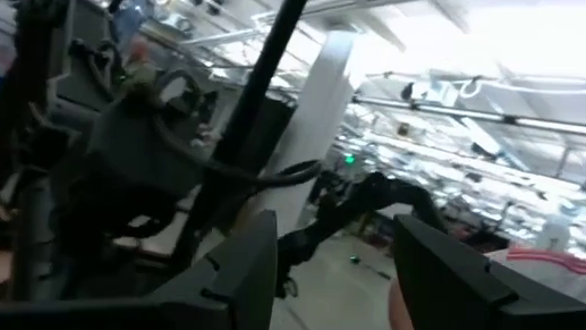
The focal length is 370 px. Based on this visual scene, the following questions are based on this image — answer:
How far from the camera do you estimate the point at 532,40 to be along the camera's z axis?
10.634 ft

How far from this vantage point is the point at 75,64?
0.310 m

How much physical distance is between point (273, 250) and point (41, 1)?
444 mm

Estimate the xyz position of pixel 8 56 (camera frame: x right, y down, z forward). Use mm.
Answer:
(-602, -230, 791)

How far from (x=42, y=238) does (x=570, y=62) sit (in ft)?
13.853

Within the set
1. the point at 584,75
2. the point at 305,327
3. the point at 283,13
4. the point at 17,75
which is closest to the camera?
the point at 17,75

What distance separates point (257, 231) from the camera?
89 mm

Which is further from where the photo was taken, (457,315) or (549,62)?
(549,62)

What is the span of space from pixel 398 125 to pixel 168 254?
16.303ft

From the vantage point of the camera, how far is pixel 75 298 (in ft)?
0.665

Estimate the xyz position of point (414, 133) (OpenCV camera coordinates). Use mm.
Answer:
(1767, -461, 5282)

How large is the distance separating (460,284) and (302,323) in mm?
2977

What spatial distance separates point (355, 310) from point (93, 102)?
11.971ft

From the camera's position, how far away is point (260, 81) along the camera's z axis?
72.3cm

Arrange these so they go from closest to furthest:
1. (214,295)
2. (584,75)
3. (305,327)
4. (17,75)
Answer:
(214,295) < (17,75) < (305,327) < (584,75)

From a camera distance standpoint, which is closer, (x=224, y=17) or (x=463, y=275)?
(x=463, y=275)

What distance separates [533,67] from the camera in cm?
359.6

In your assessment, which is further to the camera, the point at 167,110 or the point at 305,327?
the point at 305,327

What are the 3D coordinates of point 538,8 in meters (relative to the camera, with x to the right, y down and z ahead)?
(1.982, -1.261, 2.858)

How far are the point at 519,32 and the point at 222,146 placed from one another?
3.526m

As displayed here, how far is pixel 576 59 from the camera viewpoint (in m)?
3.204

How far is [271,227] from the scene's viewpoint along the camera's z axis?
93 mm

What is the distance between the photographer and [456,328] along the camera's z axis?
7.0 centimetres
